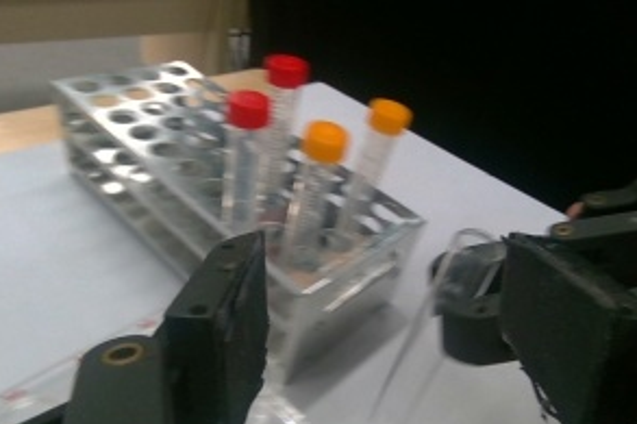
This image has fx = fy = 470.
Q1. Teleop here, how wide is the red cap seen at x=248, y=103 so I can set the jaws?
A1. 1.7 centimeters

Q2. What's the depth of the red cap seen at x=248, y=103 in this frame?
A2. 20.7 centimeters

